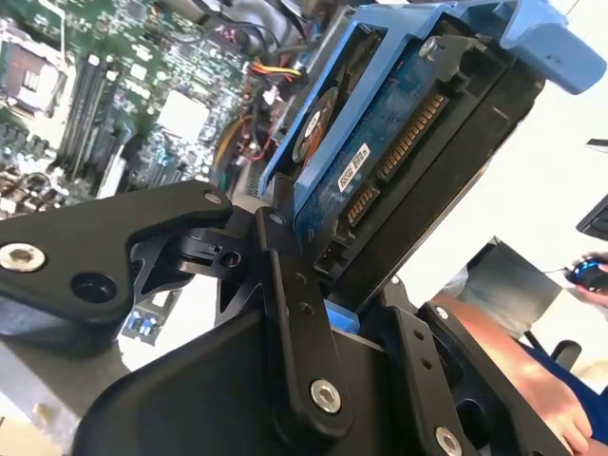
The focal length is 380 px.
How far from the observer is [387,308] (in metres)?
0.104

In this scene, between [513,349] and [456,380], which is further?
[513,349]

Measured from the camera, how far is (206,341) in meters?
0.071

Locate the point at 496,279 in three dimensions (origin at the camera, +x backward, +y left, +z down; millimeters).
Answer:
(-1007, -519, 131)

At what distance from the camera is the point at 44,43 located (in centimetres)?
38.6

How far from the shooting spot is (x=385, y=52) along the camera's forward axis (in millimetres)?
113

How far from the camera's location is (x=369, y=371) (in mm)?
84

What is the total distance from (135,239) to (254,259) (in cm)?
3.2

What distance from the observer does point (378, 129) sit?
0.104m

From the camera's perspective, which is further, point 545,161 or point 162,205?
point 545,161

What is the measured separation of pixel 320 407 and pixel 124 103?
1.469 ft

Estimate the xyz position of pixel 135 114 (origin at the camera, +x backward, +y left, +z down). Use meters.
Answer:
(-0.426, 0.194, -0.134)

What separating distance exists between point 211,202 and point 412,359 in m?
0.063

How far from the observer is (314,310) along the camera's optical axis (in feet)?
0.268

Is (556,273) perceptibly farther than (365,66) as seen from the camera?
Yes

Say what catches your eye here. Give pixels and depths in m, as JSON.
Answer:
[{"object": "disk", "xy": [381, 161], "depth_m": 0.098}]

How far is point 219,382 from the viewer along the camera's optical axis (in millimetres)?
64

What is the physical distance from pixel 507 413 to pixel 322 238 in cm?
6.2
